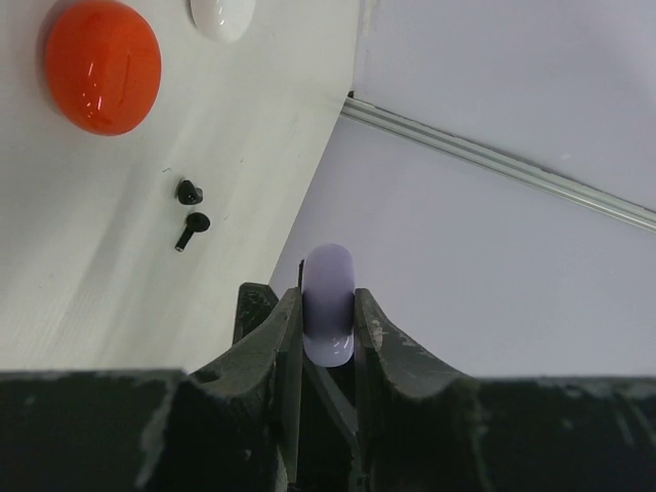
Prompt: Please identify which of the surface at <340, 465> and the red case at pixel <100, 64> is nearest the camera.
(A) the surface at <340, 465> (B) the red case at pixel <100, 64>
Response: (B) the red case at pixel <100, 64>

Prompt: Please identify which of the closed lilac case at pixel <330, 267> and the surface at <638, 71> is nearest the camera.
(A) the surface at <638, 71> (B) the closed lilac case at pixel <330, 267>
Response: (B) the closed lilac case at pixel <330, 267>

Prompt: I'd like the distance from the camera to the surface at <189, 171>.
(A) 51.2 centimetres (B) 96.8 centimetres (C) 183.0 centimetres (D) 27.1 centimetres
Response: (D) 27.1 centimetres

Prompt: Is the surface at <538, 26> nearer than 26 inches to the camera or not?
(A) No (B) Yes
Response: (B) Yes

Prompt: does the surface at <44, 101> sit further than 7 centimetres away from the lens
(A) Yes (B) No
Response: (A) Yes

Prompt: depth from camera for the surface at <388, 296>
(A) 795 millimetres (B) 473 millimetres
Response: (A) 795 millimetres

